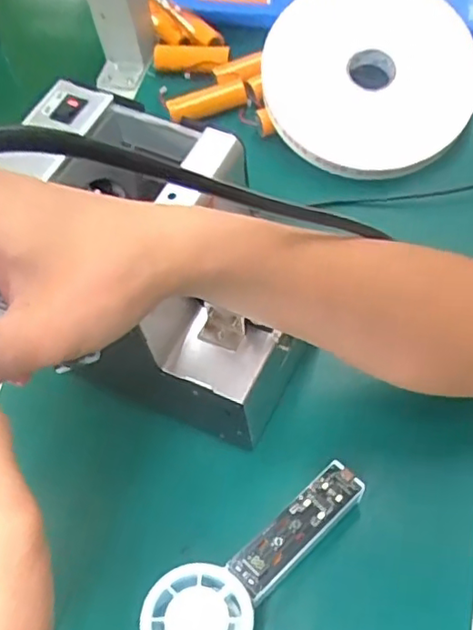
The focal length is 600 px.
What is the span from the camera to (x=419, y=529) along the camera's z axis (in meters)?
0.39

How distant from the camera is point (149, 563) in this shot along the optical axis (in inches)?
14.11

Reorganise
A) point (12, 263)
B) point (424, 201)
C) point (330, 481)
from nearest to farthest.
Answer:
point (12, 263)
point (330, 481)
point (424, 201)

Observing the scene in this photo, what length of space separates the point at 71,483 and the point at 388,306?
21.9 centimetres

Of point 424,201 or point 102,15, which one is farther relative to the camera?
point 102,15

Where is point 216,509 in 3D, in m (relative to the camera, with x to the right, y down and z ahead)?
(-0.013, 0.130, 0.384)

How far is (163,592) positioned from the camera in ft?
0.98

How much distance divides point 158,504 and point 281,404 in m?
0.10

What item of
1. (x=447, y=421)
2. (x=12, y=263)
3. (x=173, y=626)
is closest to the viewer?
(x=12, y=263)

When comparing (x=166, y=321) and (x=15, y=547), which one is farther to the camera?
(x=166, y=321)

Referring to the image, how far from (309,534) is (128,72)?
19.12 inches

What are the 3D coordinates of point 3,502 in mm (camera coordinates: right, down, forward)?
(-66, 54, 169)

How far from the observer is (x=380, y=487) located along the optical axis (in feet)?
1.30

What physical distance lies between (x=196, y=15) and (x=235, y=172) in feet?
1.10

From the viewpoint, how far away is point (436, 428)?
39.2 centimetres

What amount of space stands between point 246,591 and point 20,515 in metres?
0.17

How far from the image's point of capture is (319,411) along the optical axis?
0.40 m

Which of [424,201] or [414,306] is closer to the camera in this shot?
[414,306]

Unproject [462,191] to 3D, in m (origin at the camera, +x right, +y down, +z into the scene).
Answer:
(0.186, -0.098, 0.496)

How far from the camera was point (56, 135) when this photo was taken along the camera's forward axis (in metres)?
0.17

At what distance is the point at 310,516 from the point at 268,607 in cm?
6.8

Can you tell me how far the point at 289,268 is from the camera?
0.944ft

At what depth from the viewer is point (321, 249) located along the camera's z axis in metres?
0.30
